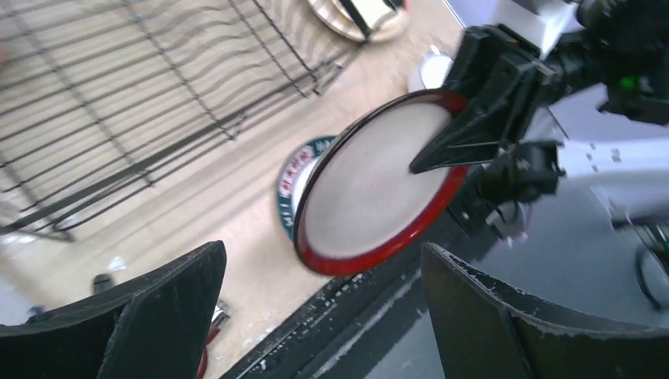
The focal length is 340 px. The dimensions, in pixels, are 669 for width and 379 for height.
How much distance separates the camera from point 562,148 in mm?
488

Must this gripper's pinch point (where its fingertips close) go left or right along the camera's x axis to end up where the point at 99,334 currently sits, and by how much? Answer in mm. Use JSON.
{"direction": "left", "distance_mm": 42}

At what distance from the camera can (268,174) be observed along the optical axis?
1.611 ft

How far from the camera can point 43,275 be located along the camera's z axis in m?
0.37

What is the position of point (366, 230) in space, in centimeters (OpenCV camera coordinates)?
(2.6, 3.7, 32.1)

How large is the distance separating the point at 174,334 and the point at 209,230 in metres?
0.36

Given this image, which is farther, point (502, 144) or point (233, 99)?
point (233, 99)

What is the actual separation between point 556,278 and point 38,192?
81.3 centimetres

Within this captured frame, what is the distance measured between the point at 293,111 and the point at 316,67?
0.10m

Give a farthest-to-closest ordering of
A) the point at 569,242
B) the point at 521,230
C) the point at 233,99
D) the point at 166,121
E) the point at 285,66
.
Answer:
the point at 569,242
the point at 521,230
the point at 285,66
the point at 233,99
the point at 166,121

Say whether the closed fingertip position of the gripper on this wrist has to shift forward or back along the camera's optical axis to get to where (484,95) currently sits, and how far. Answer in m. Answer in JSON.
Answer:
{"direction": "forward", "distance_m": 0.125}

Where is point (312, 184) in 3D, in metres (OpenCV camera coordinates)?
(-0.019, -0.005, 0.249)

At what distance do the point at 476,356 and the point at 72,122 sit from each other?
50.5 centimetres

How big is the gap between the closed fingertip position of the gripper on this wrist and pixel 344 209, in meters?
0.14

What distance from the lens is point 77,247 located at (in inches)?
15.15

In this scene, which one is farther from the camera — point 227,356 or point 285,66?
point 285,66

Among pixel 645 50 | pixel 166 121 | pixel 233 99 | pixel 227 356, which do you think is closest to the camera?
pixel 645 50

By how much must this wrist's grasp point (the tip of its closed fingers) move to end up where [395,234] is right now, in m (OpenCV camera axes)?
(0.065, 0.019, 0.200)

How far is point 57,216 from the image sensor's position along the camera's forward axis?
0.39 m

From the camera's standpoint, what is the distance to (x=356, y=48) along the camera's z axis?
2.010 feet

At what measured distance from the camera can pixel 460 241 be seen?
0.58m

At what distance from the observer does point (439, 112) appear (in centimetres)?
28.5

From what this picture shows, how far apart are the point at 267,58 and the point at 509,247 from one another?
0.53 meters

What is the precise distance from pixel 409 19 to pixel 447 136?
1.514 ft

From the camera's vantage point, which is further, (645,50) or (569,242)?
(569,242)

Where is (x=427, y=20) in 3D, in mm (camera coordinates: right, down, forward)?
(185, -355, 703)

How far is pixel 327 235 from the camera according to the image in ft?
0.96
